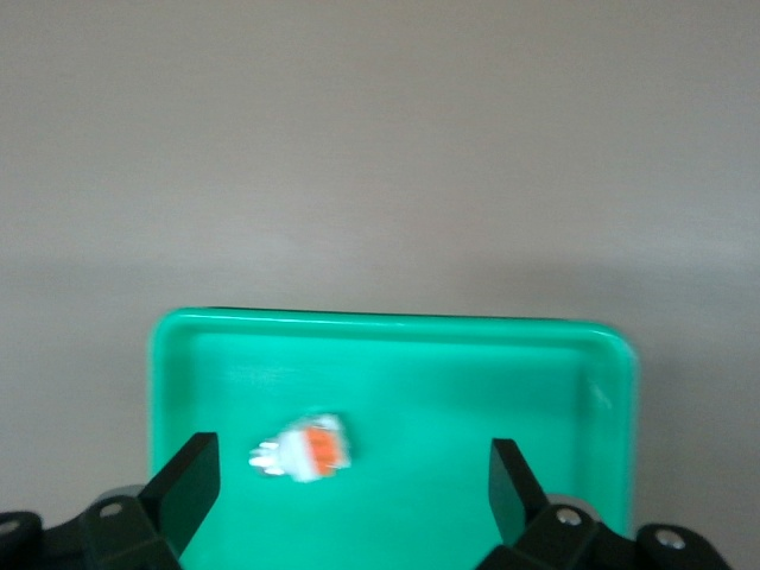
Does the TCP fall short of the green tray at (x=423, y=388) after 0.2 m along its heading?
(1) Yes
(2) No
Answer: 2
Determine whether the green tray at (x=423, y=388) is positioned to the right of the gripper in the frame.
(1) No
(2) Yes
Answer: 2
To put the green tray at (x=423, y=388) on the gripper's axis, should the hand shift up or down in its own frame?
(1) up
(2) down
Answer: 2
